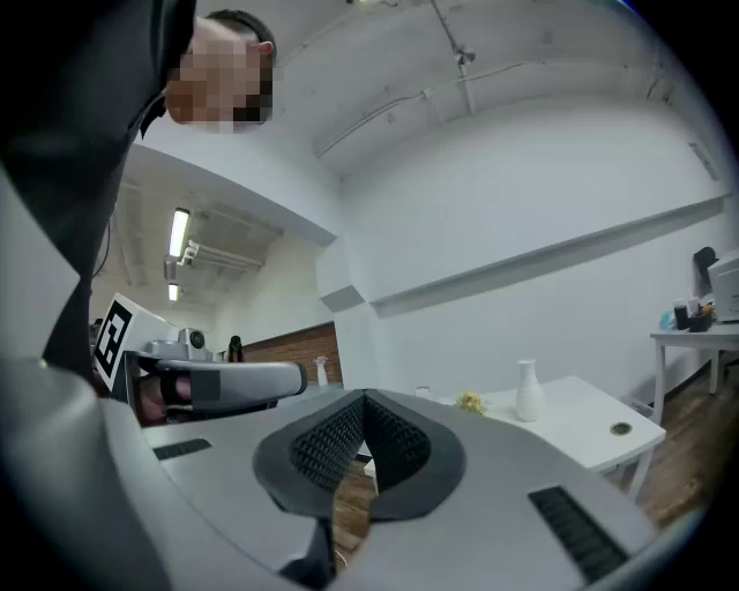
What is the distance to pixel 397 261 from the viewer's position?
1.409 metres

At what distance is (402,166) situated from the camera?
146.8cm

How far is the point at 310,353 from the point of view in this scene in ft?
6.547

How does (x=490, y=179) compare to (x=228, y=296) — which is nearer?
(x=490, y=179)

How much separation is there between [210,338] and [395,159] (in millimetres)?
5094

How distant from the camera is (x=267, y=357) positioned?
2.416m

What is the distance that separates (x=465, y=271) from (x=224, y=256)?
353.5 cm

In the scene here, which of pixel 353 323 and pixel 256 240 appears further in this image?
pixel 256 240

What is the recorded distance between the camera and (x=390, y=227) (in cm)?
146.9

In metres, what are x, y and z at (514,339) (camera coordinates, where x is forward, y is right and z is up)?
(1.032, 1.056, -0.283)

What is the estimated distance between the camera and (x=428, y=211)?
131.9cm

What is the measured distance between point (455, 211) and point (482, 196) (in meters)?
0.259

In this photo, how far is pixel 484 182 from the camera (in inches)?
43.76

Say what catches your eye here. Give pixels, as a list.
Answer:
- vase (528,391)
- flowers (469,402)

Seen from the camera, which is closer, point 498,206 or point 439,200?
point 498,206

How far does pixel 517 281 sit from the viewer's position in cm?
105.9

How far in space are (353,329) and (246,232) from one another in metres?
2.641

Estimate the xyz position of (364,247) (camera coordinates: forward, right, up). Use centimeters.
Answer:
(157.6, -3.9, 49.5)
